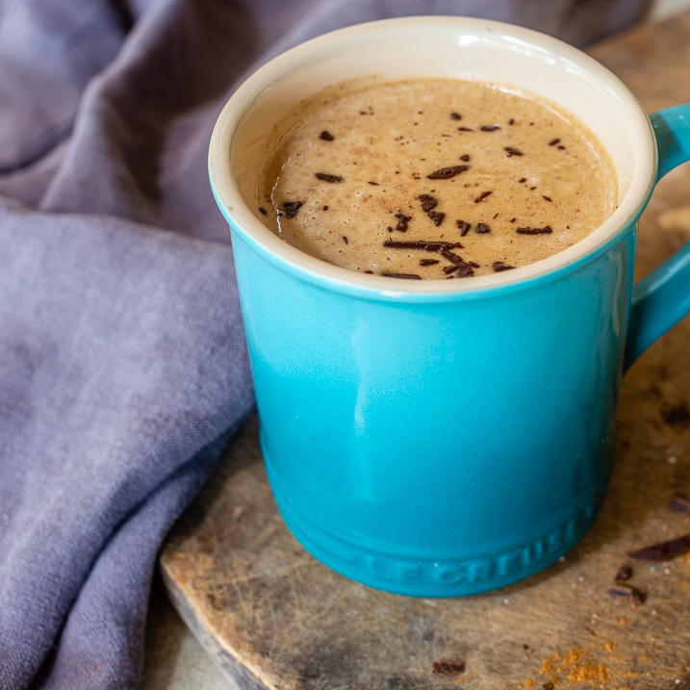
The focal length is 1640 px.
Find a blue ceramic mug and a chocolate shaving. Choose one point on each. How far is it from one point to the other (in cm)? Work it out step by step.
Blue ceramic mug: at (463, 359), depth ≈ 31.0 cm
Chocolate shaving: at (423, 244), depth ≈ 31.9 cm
Offset in the image plane ≈ 2.3 cm
Depth offset = 31.9 − 31.0 = 0.9 cm
Total distance = √(offset in the image plane² + depth offset²) = √(2.3² + 0.9²) = 2.5 cm
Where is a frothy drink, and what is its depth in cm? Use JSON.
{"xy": [431, 179], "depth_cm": 33.4}
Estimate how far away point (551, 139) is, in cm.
34.8
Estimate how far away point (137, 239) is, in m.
0.392
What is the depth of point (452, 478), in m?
0.331
